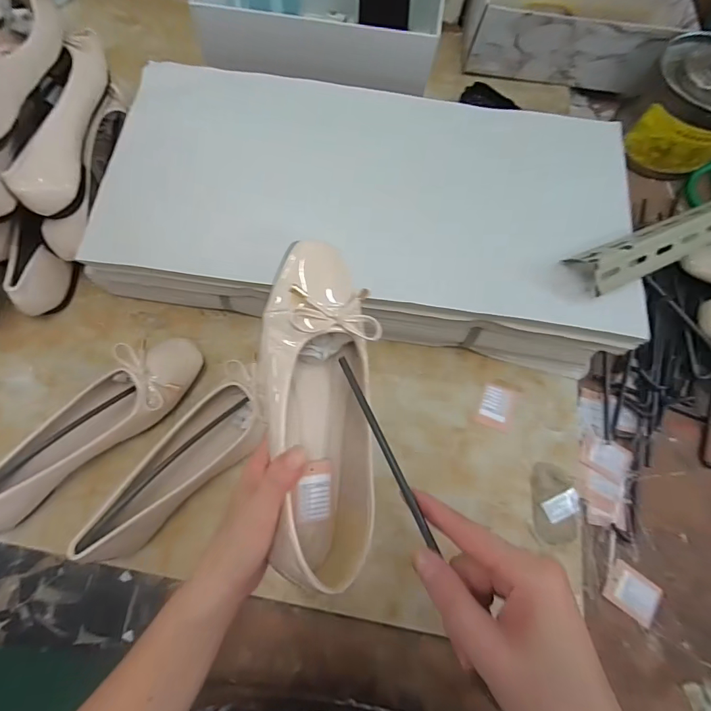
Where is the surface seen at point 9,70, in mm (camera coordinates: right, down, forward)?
(-305, -252, 329)

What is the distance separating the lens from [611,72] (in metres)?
0.586

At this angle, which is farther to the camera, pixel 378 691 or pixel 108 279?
pixel 108 279

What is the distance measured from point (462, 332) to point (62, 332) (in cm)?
43.9

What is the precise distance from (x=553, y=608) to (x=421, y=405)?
0.254 meters

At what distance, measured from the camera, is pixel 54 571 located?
0.384 m

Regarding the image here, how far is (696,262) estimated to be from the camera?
53.0cm

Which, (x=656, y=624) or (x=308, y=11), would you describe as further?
(x=308, y=11)

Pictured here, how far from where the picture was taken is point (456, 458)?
1.470 feet

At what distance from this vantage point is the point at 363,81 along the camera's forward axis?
50.6 cm

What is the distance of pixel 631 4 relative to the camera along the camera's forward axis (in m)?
0.590

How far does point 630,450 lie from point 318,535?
0.349 m

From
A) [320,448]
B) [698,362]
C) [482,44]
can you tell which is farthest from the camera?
[482,44]

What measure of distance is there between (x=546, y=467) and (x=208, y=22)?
63.0cm

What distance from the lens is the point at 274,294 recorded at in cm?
29.8

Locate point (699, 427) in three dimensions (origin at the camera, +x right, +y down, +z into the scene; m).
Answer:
(0.377, 0.078, 0.499)

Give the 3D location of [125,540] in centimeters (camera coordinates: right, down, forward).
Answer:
(-20.1, 16.0, 35.5)

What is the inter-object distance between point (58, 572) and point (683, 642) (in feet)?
1.925

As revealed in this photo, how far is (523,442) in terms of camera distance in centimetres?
45.7

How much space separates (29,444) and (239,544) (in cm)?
24.6

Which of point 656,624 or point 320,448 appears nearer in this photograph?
point 320,448

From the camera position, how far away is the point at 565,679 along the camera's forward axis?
0.690 feet

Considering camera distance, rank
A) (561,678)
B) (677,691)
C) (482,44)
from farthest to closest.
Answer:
(482,44), (677,691), (561,678)
